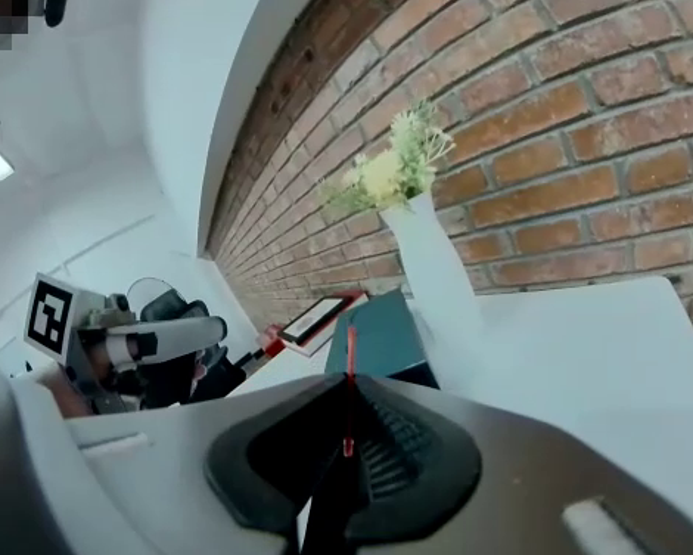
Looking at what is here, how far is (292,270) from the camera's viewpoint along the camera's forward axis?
94.5cm

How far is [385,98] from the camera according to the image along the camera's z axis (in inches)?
12.88

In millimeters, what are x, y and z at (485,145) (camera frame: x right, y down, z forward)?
(209, -197, 268)

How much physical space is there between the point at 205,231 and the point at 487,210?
1.870 m

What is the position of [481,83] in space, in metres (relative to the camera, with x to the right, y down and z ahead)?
(0.192, -0.275, 0.221)

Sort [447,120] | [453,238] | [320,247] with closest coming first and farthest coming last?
[447,120], [453,238], [320,247]

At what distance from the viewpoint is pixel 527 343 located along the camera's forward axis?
24.9 centimetres

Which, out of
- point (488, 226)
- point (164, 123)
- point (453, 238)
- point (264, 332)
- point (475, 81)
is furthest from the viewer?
point (264, 332)

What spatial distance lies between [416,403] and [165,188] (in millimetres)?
2787

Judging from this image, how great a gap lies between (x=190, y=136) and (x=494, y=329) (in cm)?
112.9

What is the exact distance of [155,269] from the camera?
2097 millimetres

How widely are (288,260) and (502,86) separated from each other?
2.866 ft

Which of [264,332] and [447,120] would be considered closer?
[447,120]

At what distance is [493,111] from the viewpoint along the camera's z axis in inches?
9.21

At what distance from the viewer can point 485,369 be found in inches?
10.09

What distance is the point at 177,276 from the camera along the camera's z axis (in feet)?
7.348

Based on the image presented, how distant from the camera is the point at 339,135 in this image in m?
0.434

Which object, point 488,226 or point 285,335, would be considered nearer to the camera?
point 488,226

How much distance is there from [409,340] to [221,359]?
103.8cm

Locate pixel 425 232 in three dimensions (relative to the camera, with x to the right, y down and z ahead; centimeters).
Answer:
(10.5, -5.9, 28.1)

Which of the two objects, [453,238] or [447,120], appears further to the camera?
[453,238]

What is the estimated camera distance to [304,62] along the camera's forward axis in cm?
37.9

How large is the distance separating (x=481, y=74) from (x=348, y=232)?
444mm
